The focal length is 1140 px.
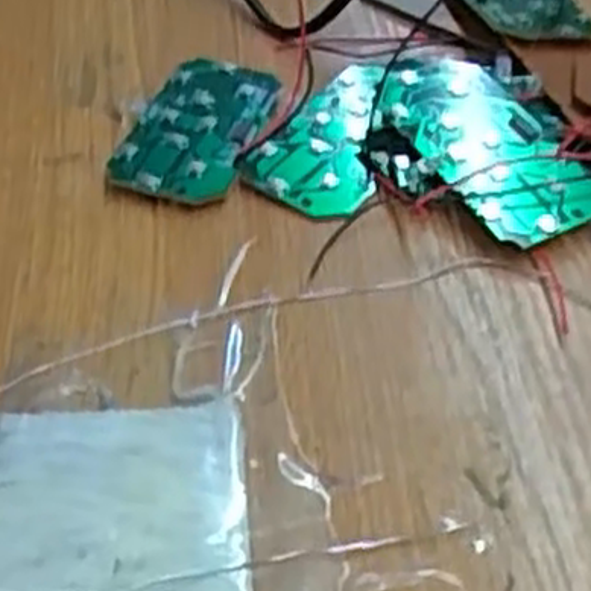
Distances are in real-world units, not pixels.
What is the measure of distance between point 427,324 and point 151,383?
0.242 ft

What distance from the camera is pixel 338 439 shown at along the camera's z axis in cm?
26.7

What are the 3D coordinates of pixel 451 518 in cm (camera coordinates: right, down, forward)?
(3.4, 4.9, 25.5)

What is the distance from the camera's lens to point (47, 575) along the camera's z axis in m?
0.234

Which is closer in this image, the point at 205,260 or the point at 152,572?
the point at 152,572

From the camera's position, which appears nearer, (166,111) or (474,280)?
(474,280)

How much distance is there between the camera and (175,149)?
34.4 cm

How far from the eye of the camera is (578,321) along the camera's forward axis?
11.85 inches

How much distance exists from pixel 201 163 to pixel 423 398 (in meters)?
0.105

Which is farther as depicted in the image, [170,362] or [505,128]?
[505,128]

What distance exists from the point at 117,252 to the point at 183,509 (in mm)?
95

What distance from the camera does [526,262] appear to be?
314 mm

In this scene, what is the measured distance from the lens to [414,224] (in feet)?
1.076

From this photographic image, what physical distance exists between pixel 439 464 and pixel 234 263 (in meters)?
0.084

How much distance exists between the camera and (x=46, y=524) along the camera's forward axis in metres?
0.242

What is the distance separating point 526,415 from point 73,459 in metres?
0.107

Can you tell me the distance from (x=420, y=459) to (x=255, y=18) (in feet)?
0.666

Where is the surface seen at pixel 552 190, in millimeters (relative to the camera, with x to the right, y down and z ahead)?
(71, -29, 323)

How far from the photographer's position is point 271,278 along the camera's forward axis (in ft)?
1.017

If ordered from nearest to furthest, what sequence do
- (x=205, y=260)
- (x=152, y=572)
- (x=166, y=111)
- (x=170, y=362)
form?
1. (x=152, y=572)
2. (x=170, y=362)
3. (x=205, y=260)
4. (x=166, y=111)

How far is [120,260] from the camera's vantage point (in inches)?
12.34

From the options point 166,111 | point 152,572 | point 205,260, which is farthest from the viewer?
point 166,111

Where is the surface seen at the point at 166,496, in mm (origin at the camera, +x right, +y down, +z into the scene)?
(-28, 44, 247)
